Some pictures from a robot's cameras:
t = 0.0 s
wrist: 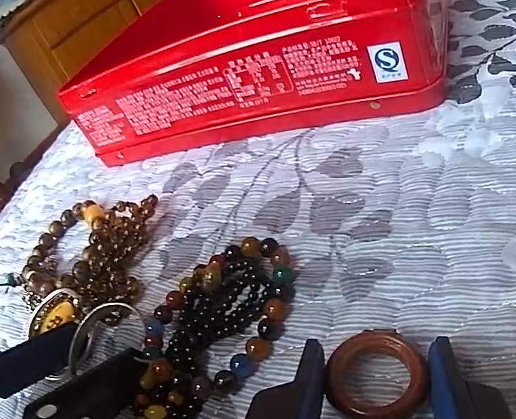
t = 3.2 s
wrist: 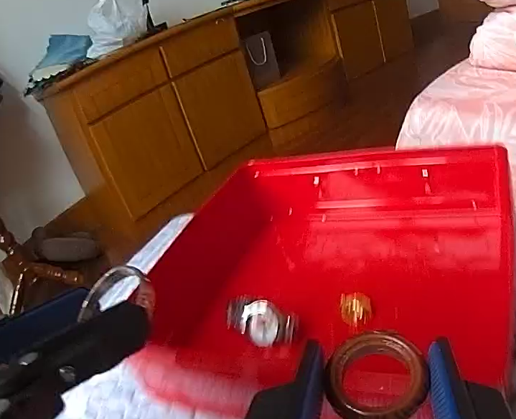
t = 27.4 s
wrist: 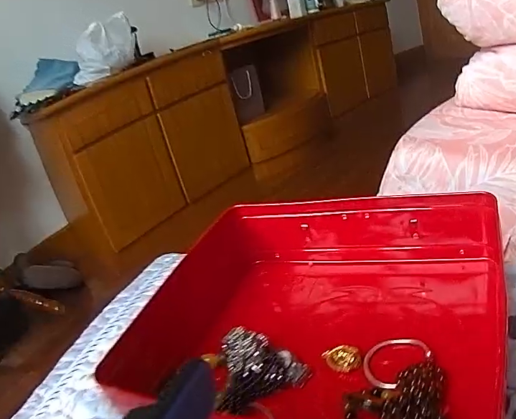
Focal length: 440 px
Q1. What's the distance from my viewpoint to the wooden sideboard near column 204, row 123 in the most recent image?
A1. It's about 184.3 cm away.

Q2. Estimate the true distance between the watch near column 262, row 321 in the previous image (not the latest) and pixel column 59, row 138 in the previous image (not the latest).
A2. Straight line: 181.4 cm.

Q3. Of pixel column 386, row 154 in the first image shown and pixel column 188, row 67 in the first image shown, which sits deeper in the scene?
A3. Pixel column 188, row 67 in the first image shown, it's more distant.

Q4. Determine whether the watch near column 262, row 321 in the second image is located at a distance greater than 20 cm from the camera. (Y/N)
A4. Y

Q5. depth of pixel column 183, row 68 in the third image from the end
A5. Approximately 22.9 cm.

